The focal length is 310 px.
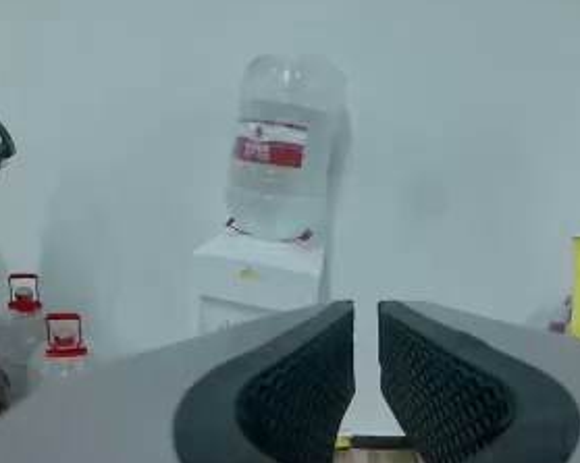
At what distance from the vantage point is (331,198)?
3.111ft

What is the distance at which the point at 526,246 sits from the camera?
88.7 centimetres

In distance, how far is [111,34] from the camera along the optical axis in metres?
0.94

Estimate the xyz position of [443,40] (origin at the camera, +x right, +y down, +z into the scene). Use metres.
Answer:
(0.471, -0.593, 0.778)

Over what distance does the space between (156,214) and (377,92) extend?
2.663 feet

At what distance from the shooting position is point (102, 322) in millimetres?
1184

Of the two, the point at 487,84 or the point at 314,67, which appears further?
the point at 487,84

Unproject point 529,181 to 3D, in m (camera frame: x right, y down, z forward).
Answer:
(0.779, -0.131, 0.837)

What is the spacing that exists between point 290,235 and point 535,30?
106.9 centimetres

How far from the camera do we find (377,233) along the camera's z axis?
95.1 cm

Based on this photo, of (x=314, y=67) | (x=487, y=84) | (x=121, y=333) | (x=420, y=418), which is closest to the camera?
(x=420, y=418)

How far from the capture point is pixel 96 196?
107.1 cm

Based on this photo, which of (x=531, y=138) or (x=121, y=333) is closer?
(x=531, y=138)

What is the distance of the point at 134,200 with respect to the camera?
1.05 metres

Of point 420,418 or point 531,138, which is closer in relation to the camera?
point 420,418

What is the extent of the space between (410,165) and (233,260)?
0.58 meters

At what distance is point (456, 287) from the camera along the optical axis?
953mm

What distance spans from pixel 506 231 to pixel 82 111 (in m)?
1.53

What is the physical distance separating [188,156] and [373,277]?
69.6 cm

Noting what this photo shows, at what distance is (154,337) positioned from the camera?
1156 mm

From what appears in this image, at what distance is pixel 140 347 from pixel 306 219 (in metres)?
0.86

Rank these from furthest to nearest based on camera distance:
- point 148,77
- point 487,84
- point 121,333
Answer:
1. point 121,333
2. point 148,77
3. point 487,84

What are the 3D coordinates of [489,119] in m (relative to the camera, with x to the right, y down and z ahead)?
(0.627, -0.337, 0.814)
